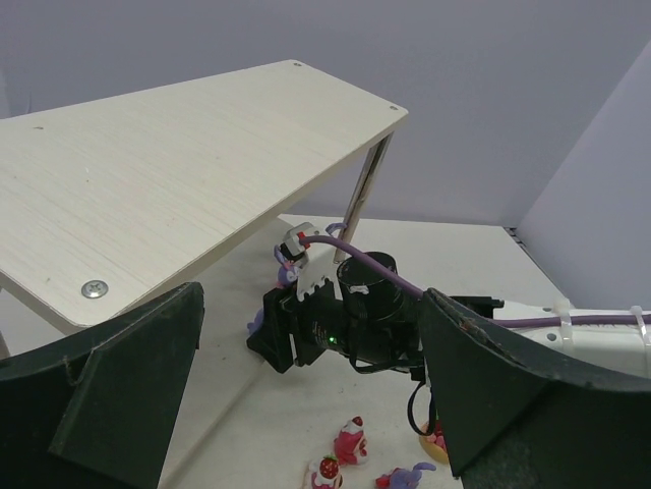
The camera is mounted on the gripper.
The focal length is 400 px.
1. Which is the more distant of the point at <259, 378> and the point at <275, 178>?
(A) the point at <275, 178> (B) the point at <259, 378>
B
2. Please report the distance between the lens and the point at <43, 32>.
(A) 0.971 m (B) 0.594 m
B
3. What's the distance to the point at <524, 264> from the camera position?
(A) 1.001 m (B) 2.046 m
A
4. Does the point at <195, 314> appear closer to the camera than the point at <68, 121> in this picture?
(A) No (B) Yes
B
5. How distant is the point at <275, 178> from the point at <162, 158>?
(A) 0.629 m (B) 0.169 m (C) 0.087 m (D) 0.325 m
C
